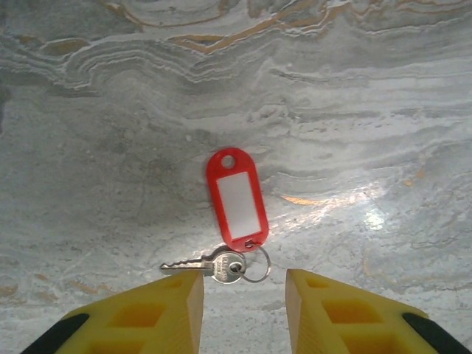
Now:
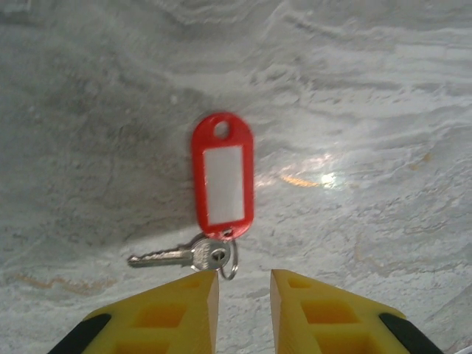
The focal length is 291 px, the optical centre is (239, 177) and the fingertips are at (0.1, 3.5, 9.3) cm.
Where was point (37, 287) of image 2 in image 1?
[86, 292]
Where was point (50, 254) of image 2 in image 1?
[97, 264]
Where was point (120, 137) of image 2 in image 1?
[149, 169]
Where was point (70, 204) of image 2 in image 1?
[112, 223]
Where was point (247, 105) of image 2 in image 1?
[246, 138]
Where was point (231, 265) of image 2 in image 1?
[246, 277]
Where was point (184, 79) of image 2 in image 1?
[195, 122]
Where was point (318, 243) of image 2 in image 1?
[324, 257]
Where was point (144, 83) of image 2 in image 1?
[166, 128]
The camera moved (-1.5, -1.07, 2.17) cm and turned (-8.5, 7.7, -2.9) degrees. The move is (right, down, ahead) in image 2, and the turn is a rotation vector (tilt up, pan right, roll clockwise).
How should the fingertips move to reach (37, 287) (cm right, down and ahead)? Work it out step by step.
Match in image 1: (86, 292)
Lens distortion: small
Without the rotation = (86, 292) rotated by (8.5, -7.7, 2.9) degrees = (36, 243)
Shift in y = 243 - 287 = -44 px
Pixels from centre = 243 - 177 = 66 px
Depth = (focal length * move down - pixels from centre * move ahead) / shift = (291 * (-1.07) - 66 * 2.17) / (-44) = (-311.37 - 143.22) / (-44) = -454.59 / (-44) = 10.3 cm
Right of the camera: about -7.3 cm
Down from the camera: about 4.0 cm
Offset = (right, down, depth) - fingertips = (-7.3, 4.0, 10.3) - (0.1, 3.5, 9.3) = (-7.4, 0.5, 1.0) cm
Is that point where the fingertips would close? no
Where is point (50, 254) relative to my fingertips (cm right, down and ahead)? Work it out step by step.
Match in image 1: (97, 264)
Lens distortion: small
Without the rotation = (97, 264) rotated by (8.5, -7.7, 2.9) degrees = (47, 215)
Shift in y = 215 - 254 = -39 px
Pixels from centre = 215 - 177 = 38 px
Depth = (focal length * move down - pixels from centre * move ahead) / shift = (291 * (-1.07) - 38 * 2.17) / (-39) = (-311.37 - 82.46) / (-39) = -393.83 / (-39) = 10.1 cm
Right of the camera = (x - centre x) * depth / focal length = (50 - 239) * 10.1 / 291 = -6.6 cm
Down from the camera = (y - centre y) * depth / focal length = (254 - 177) * 10.1 / 291 = 2.7 cm
Offset = (right, down, depth) - fingertips = (-6.6, 2.7, 10.1) - (0.1, 3.5, 9.3) = (-6.7, -0.8, 0.8) cm
Is that point where the fingertips would close? no
